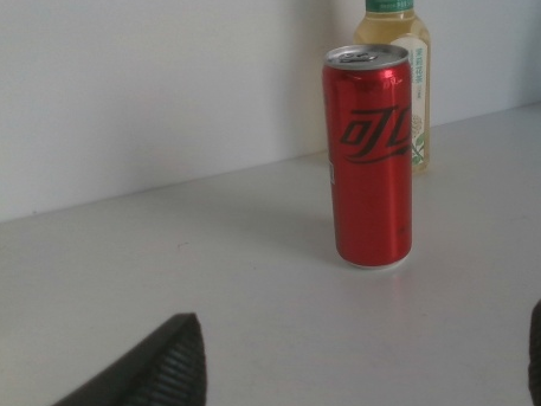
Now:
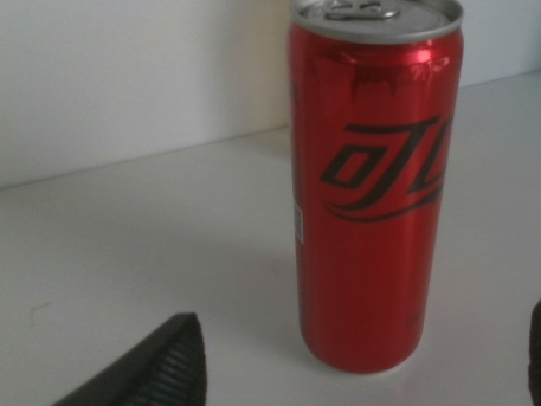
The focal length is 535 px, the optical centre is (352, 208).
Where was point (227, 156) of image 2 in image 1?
[293, 169]
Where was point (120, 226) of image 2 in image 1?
[226, 207]
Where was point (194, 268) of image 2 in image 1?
[273, 226]
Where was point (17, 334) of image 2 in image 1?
[172, 257]
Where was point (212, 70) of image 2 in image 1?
[283, 111]
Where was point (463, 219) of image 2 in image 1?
[450, 197]
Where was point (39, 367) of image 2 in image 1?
[187, 270]
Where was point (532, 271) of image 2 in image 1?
[491, 222]
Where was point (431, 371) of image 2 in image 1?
[416, 268]
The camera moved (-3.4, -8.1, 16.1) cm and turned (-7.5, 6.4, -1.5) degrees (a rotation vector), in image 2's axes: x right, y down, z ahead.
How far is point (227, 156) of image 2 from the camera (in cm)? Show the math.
Match in image 1: (293, 169)
Lens distortion: small
With the camera's turn undone = (293, 169) rotated by (7.5, -6.4, 1.5) degrees = (232, 94)
Parallax in y = 94 - 156 = -62 px
Pixels from centre = 94 - 208 = -114 px
Depth = (focal length * move down - pixels from centre * move ahead) / parallax = (535 * (-8.1) - (-114) * 16.1) / (-62) = (-4333.5 - (-1835.4)) / (-62) = -2498.1 / (-62) = 40.3 cm
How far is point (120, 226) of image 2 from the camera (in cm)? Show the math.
Match in image 1: (226, 207)
Lens distortion: small
With the camera's turn undone = (226, 207) rotated by (7.5, -6.4, 1.5) degrees = (160, 131)
Parallax in y = 131 - 226 = -95 px
Pixels from centre = 131 - 208 = -77 px
Depth = (focal length * move down - pixels from centre * move ahead) / parallax = (535 * (-8.1) - (-77) * 16.1) / (-95) = (-4333.5 - (-1239.7)) / (-95) = -3093.8 / (-95) = 32.6 cm
